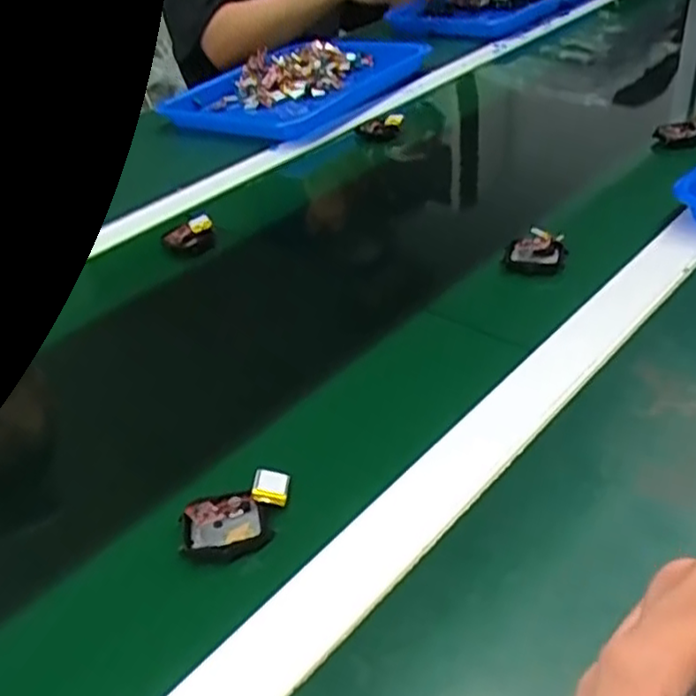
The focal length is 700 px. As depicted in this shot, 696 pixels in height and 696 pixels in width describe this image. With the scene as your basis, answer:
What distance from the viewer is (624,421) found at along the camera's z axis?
0.40 m

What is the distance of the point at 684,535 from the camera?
339 millimetres

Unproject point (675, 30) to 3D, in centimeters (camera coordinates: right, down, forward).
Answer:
(65.3, -63.4, 139.2)

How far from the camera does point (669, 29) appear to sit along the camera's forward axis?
4.588ft

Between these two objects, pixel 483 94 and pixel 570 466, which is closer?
pixel 570 466

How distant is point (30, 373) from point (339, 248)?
0.71 metres

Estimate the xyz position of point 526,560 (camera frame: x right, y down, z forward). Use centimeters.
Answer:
(8.6, 10.2, 33.6)

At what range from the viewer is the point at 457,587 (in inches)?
12.92

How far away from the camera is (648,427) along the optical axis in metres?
0.40

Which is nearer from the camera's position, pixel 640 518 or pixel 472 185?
pixel 640 518

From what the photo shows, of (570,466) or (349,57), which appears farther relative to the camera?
(349,57)

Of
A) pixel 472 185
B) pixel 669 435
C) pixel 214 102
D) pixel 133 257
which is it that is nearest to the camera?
pixel 669 435

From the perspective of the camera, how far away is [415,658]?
30.1cm

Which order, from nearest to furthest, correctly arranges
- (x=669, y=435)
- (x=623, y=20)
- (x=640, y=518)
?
(x=640, y=518), (x=669, y=435), (x=623, y=20)

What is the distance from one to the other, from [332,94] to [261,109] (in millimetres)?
104

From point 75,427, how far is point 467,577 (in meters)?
0.86

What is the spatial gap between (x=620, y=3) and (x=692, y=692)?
4.260ft

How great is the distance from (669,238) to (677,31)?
3.542 feet

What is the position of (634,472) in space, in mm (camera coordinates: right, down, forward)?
(152, 66, 369)

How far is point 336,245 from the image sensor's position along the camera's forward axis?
1.50 meters

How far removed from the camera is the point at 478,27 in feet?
3.48

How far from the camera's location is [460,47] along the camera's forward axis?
1.11 m

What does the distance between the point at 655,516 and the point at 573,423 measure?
0.224 ft
